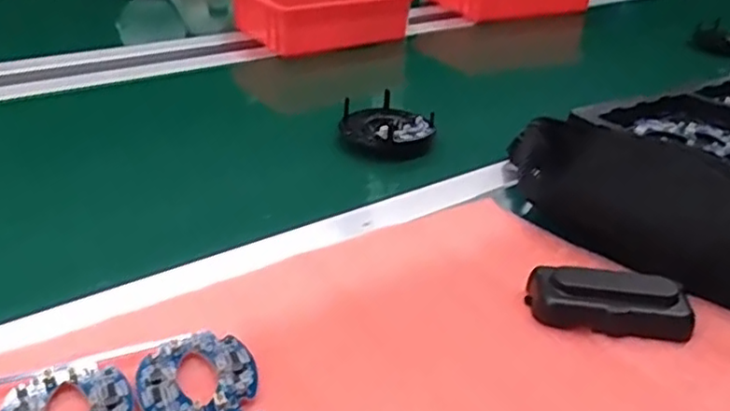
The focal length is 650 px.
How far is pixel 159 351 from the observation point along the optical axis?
392 mm

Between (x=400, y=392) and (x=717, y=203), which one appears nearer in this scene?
(x=400, y=392)

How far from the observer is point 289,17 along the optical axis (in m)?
0.906

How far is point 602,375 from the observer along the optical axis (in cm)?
41.1

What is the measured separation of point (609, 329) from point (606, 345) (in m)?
0.012

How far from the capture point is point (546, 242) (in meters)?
0.546

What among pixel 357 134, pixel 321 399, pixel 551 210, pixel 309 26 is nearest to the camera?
pixel 321 399

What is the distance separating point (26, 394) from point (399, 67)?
2.934ft

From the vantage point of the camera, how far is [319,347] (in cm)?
40.6

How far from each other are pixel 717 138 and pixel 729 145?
1.6cm

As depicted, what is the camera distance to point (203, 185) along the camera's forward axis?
2.777 ft

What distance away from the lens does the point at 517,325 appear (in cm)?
44.5

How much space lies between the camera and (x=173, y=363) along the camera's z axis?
1.268 feet

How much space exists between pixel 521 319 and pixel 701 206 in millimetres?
157

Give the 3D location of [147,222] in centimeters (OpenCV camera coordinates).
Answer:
(-27.8, 2.2, 83.2)

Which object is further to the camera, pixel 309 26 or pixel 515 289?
pixel 309 26

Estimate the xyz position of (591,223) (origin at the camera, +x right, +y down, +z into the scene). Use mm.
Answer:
(187, 15, 536)

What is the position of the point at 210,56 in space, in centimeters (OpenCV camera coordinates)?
(-22.8, -22.0, 95.8)

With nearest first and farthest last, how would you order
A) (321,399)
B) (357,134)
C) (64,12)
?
1. (321,399)
2. (357,134)
3. (64,12)

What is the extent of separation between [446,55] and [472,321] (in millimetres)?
954

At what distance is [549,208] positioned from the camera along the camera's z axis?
22.28 inches

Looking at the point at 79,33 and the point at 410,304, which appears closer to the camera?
the point at 410,304
